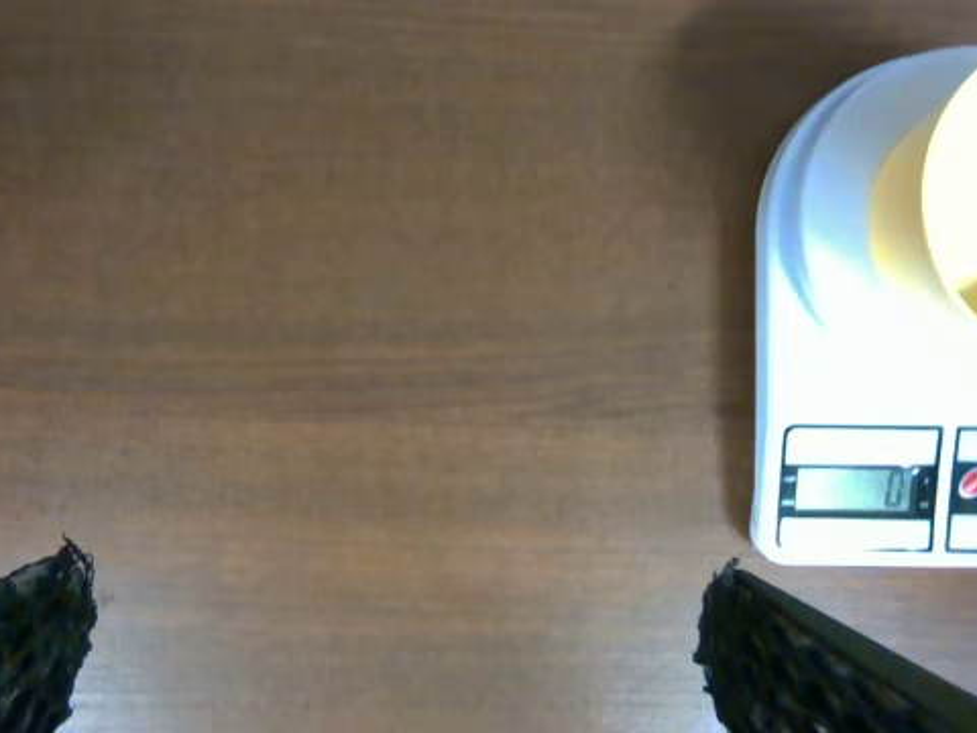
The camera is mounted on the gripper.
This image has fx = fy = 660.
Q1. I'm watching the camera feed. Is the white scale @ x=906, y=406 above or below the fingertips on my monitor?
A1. above

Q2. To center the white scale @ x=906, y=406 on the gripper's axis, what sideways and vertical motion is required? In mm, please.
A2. 214 right and 66 down

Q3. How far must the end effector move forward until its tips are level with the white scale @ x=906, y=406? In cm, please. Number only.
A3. 17.5

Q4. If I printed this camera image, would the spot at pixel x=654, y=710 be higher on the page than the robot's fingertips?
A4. no

